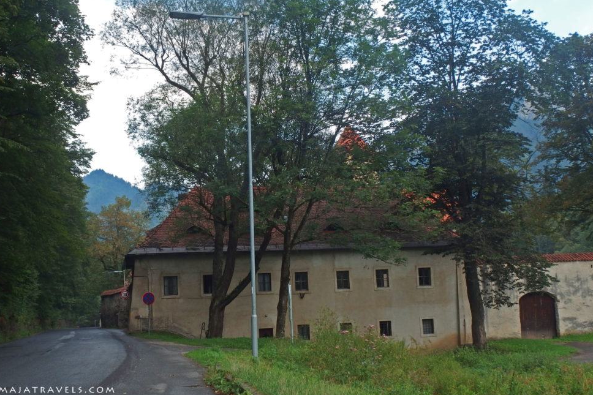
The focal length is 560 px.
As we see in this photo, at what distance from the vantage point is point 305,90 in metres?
21.7

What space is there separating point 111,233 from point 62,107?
36.3 m

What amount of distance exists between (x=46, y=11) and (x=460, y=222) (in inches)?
767

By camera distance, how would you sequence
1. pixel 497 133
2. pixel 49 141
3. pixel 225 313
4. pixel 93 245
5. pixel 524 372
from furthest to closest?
pixel 93 245
pixel 225 313
pixel 497 133
pixel 49 141
pixel 524 372

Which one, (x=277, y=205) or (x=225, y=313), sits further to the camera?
(x=225, y=313)

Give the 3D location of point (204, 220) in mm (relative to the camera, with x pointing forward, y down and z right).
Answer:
(28407, 1188, -4678)

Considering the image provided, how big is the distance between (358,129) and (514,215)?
8.76 meters

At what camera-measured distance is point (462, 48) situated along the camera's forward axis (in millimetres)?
25603

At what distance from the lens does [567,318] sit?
101 ft

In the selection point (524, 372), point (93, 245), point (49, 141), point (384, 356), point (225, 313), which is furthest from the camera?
point (93, 245)

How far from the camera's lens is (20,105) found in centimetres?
1963

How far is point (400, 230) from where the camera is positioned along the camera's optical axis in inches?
1162

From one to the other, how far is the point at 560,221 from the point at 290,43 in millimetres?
18136

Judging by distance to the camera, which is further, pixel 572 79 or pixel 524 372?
pixel 572 79

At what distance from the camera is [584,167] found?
27.7m

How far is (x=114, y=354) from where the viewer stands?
16.7m

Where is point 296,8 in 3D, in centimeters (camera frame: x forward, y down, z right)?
(2134, -725, 1)

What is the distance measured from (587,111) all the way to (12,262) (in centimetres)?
2682

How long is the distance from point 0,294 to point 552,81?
26.9m

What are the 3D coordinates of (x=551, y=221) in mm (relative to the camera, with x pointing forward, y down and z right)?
(31460, 1384, 14388)

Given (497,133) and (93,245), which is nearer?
(497,133)

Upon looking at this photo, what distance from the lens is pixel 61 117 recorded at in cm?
2168

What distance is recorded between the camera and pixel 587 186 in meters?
26.3
